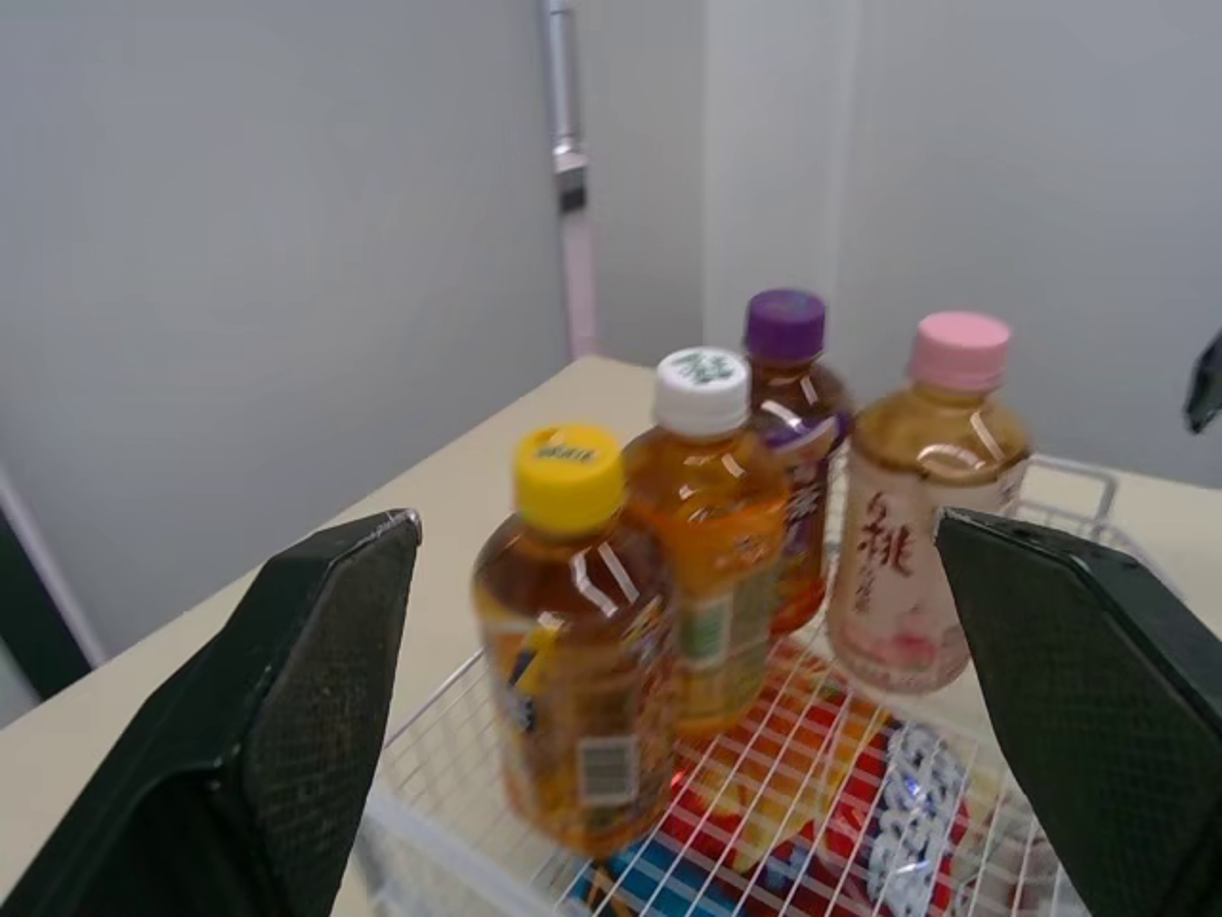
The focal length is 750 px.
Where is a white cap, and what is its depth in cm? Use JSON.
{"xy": [701, 392], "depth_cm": 22.4}
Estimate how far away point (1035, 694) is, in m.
0.079
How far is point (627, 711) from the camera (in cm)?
22.0
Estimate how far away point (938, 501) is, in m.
0.252
